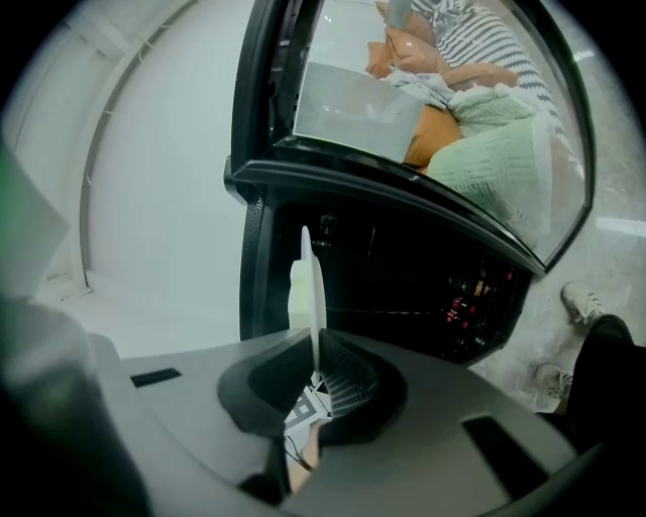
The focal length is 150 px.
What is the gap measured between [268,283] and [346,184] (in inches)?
5.67

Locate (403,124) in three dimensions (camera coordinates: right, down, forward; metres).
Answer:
(0.070, -0.115, 0.099)

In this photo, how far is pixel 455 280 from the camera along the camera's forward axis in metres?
0.47

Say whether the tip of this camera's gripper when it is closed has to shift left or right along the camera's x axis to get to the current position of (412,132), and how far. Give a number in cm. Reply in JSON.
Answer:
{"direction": "right", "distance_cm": 8.8}

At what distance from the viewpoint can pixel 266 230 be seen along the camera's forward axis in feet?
0.55

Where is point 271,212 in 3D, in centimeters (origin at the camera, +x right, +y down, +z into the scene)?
(-5.9, -5.0, 16.4)

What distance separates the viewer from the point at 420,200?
119 mm

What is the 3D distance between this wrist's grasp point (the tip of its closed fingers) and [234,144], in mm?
150

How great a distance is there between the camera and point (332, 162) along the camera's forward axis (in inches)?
4.24

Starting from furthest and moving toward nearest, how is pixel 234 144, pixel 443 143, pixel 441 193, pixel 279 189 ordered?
pixel 443 143
pixel 279 189
pixel 441 193
pixel 234 144

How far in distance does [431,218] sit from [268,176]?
0.15 m

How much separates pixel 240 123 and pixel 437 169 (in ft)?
1.82

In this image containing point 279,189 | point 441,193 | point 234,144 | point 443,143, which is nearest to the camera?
point 234,144

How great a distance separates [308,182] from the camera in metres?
0.11

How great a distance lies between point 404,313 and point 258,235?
633 mm

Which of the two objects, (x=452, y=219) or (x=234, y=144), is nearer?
(x=234, y=144)

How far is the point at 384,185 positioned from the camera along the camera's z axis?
0.12 metres

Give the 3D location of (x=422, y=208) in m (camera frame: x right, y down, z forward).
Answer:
(0.091, -0.044, 0.122)

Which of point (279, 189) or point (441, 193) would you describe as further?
point (279, 189)

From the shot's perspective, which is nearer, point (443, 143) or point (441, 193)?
point (441, 193)

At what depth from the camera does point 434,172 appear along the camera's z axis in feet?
1.31

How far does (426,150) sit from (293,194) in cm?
55.7

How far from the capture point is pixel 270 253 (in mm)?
175

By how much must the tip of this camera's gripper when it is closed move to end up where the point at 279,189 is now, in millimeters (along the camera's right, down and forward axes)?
(-42, -129, 53)

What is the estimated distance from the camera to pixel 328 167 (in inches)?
4.25

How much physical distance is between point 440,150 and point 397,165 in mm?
487
